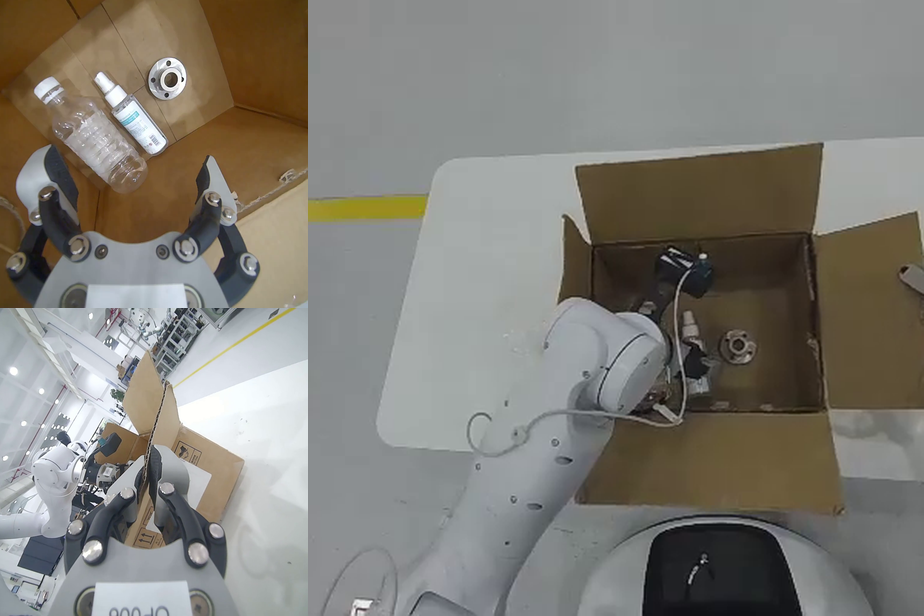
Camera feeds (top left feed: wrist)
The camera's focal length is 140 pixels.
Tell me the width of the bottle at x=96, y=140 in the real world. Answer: roughly 3 inches
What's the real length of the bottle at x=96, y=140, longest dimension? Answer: My estimate is 8 inches.
